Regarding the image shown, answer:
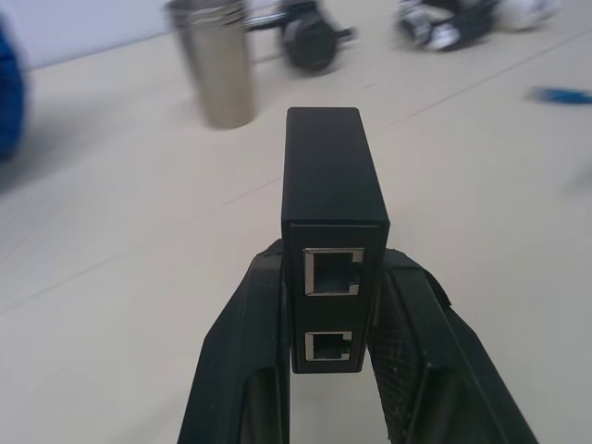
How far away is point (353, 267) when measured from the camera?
7.4 cm

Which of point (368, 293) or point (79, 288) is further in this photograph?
point (79, 288)

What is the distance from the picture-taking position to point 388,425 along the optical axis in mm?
75

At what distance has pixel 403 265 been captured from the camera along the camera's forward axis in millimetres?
76

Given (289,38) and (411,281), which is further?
(289,38)

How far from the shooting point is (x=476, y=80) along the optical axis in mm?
351

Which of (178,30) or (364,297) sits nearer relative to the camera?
(364,297)

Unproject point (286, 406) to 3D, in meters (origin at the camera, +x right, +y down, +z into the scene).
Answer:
(-0.002, 0.032, 0.064)

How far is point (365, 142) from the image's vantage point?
0.089m

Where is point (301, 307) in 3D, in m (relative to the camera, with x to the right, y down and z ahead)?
(0.001, 0.018, 0.080)

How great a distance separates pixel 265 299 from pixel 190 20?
0.823 ft

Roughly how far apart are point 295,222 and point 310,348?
0.116ft

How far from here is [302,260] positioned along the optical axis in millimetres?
73

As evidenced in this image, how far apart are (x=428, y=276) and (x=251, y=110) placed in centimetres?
27.7

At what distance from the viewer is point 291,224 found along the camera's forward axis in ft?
0.228

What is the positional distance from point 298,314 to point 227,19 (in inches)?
9.61

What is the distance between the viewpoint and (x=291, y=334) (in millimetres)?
85

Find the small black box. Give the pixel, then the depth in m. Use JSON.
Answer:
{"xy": [329, 230], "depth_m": 0.070}
